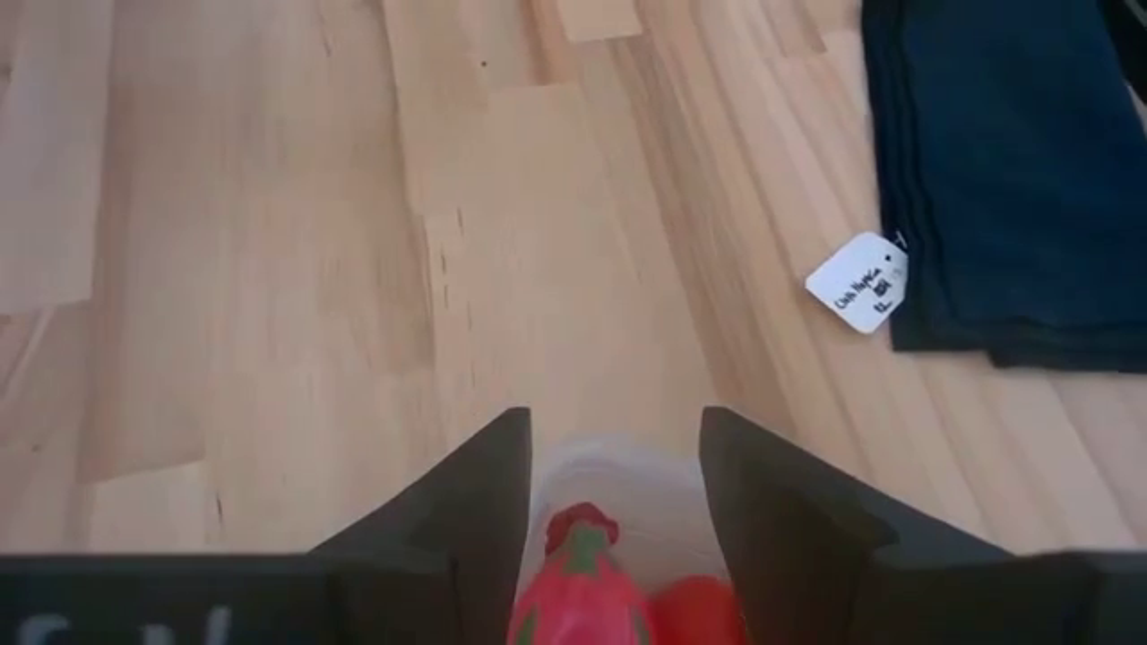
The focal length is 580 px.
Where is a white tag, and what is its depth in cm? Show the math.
Pixel: (857, 280)
Endpoints: (837, 252), (894, 309)
Size in pixels = √((894 - 837)² + (309 - 252)²) = 81 px
Physical size ≈ 3.5 cm
Depth = focal length · physical size / size in pixels = 580 · 3.5 / 81 = 25.1 cm
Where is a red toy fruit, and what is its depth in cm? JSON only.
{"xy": [579, 608], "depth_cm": 16.3}
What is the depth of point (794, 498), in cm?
7.2
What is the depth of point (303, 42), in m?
0.301
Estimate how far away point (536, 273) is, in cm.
25.6
